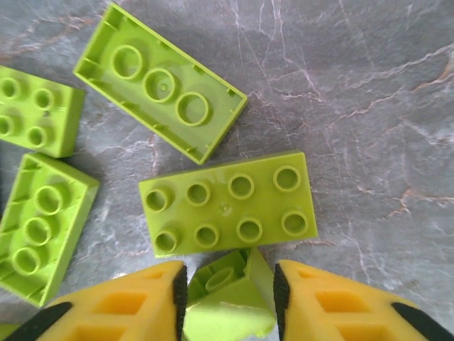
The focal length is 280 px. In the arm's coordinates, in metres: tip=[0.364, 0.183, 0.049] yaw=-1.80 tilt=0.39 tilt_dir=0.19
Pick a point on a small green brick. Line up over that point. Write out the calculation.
Small green brick: at (230, 309)
Where the gripper would land: (235, 259)
Error right in the picture ≈ 0.000 m
Error up in the picture ≈ -0.014 m
Picture right, in the arm's axes = (cos(yaw), sin(yaw)) = (cos(-1.80), sin(-1.80)) = (-0.227, -0.974)
Picture up, in the arm's axes = (-sin(yaw), cos(yaw)) = (0.974, -0.227)
Move = error right * picture right + error up * picture up = 0.000 * (-0.227, -0.974) + (-0.014) * (0.974, -0.227) = (-0.014, 0.003) m
New position = tip + move = (0.364, 0.183) + (-0.014, 0.003) = (0.350, 0.186) m
Length of the move = sqrt((-0.014)^2 + 0.003^2) = 0.014 m
Already lined up (within 0.02 m)? 0.014 < 0.02, so yes
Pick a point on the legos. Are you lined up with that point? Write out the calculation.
Legos: at (227, 206)
Where the gripper would land: (235, 259)
Error right in the picture ≈ -0.003 m
Error up in the picture ≈ 0.021 m
Picture right, in the arm's axes = (cos(yaw), sin(yaw)) = (cos(-1.80), sin(-1.80)) = (-0.227, -0.974)
Picture up, in the arm's axes = (-sin(yaw), cos(yaw)) = (0.974, -0.227)
Move = error right * picture right + error up * picture up = -0.003 * (-0.227, -0.974) + 0.021 * (0.974, -0.227) = (0.021, -0.002) m
New position = tip + move = (0.364, 0.183) + (0.021, -0.002) = (0.385, 0.181) m
Length of the move = sqrt(0.021^2 + (-0.002)^2) = 0.021 m
Lined up (within 0.02 m)? 0.021 >= 0.02, so no
